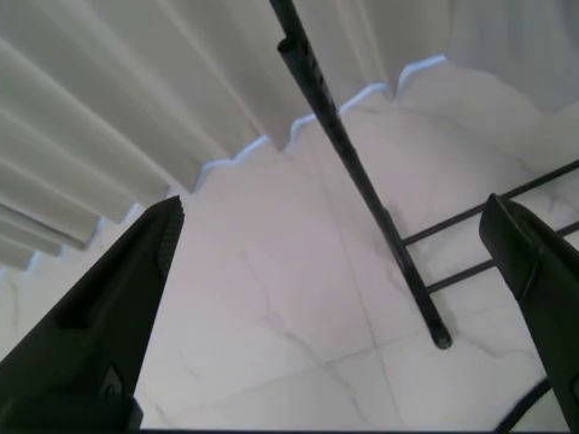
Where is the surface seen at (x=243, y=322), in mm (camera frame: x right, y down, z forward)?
(-133, 306, 1139)

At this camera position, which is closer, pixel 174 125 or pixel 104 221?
pixel 174 125

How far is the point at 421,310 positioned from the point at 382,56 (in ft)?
2.470

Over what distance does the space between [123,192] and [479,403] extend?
1.238 m

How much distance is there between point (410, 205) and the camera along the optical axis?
1.092 m

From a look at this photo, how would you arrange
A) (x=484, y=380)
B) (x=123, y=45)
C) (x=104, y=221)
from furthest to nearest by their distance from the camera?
1. (x=104, y=221)
2. (x=123, y=45)
3. (x=484, y=380)

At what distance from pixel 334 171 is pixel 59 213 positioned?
3.370ft

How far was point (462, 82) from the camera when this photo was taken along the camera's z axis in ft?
3.965

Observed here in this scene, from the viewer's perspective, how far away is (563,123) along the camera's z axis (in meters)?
1.015

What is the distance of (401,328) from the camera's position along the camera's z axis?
3.128 feet

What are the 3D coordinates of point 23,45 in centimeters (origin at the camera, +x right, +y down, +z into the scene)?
(-64.3, -41.7, 95.9)

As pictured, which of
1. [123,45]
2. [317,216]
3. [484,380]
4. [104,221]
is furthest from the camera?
[104,221]

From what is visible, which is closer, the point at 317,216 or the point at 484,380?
the point at 484,380

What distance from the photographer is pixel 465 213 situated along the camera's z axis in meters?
1.012

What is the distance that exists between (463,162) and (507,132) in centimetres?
14.5

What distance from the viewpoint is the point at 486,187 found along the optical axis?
1017mm

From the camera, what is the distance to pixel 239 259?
4.092 feet

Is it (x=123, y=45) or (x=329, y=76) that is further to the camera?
(x=329, y=76)

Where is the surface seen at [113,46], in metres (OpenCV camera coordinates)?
(-0.456, -0.446, 1.029)

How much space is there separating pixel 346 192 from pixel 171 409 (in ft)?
2.639

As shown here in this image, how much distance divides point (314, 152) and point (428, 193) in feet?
1.367

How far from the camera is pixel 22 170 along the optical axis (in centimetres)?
125.1

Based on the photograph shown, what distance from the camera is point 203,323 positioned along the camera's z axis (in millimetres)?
1193
